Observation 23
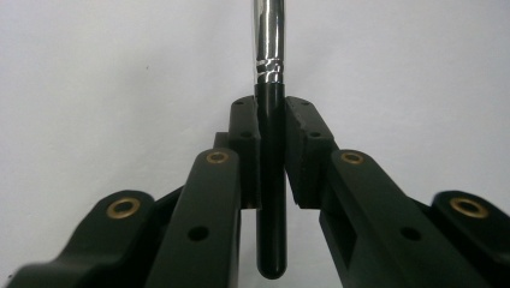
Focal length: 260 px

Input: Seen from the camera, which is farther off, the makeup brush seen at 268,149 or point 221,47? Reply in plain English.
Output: Point 221,47 is deeper.
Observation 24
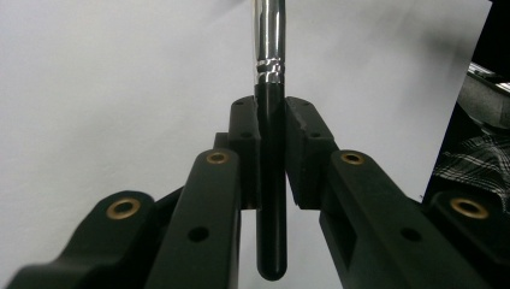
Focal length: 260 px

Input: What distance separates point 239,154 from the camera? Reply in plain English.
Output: 8.4 centimetres, roughly.
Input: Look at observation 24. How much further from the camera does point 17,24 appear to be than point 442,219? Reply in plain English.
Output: It's 17.9 centimetres farther away.
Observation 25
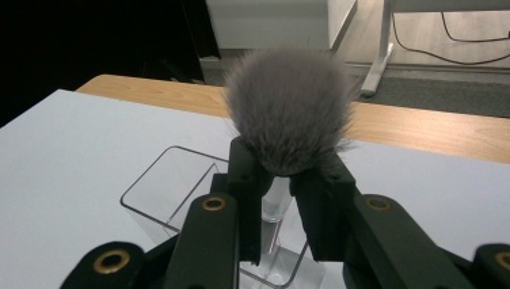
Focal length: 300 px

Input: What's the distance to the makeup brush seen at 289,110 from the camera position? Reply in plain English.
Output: The makeup brush seen at 289,110 sits about 8.1 centimetres away.
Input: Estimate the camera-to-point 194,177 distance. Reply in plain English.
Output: Around 24.4 centimetres.
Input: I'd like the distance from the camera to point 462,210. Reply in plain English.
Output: Roughly 25.9 centimetres from the viewpoint.
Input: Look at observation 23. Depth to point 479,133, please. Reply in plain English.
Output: I'd estimate 18.7 centimetres.
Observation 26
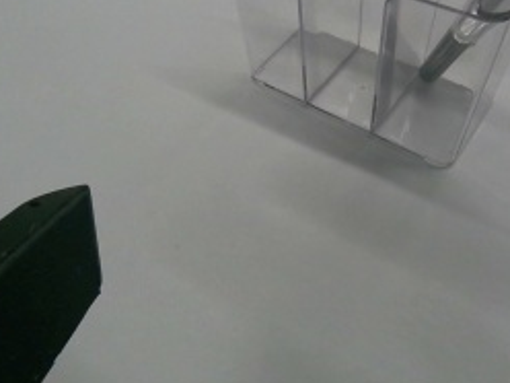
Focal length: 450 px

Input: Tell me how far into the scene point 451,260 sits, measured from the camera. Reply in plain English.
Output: The camera is 19.2 centimetres from point 451,260.
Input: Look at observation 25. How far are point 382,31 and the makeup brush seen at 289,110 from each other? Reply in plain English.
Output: Estimated: 173.8 centimetres.
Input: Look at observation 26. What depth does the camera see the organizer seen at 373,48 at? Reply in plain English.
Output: Somewhere near 18.5 centimetres.
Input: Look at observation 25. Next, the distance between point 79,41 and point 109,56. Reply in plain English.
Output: The distance is about 13.8 centimetres.
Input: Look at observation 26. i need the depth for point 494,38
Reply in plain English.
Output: About 14.9 centimetres.
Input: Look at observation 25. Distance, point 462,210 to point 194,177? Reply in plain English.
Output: Around 23.3 centimetres, point to point.
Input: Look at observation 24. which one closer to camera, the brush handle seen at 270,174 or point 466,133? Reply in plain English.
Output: Pretty sure it's the brush handle seen at 270,174.
